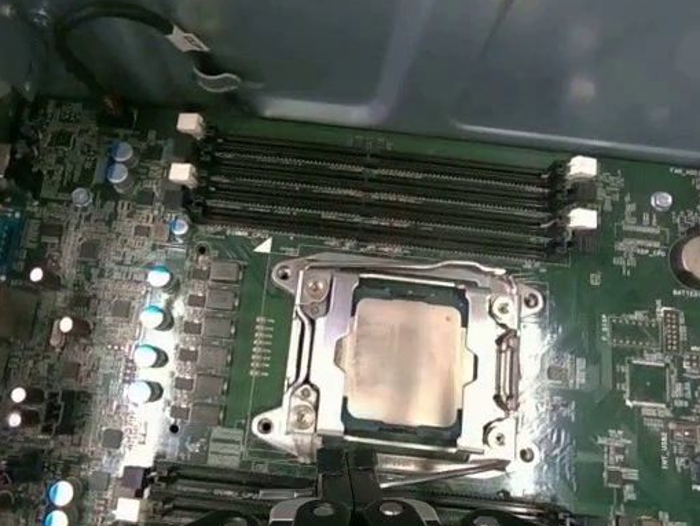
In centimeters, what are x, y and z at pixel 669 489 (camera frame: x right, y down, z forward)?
(11.4, 8.1, 20.1)

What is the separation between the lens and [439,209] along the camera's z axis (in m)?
0.213

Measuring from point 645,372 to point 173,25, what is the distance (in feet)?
0.680

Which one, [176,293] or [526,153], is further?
[526,153]

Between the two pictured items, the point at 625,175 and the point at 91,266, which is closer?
the point at 91,266

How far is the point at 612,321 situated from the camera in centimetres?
21.3

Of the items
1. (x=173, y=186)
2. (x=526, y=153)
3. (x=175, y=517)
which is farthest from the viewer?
(x=526, y=153)

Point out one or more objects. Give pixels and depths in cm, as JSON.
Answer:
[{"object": "cpu cover", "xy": [411, 358], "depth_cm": 19.5}]

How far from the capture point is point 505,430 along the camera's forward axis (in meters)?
0.193

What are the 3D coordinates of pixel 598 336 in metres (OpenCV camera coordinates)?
(0.093, 0.028, 0.211)

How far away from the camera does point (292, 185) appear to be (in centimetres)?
21.3

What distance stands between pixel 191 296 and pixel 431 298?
0.292 feet

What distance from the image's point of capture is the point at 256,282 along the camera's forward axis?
20.3 cm

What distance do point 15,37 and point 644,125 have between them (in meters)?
0.217

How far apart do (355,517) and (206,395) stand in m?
0.086

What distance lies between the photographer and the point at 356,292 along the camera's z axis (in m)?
0.203

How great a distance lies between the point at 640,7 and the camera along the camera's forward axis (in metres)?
0.148

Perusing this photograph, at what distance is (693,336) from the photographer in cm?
21.5
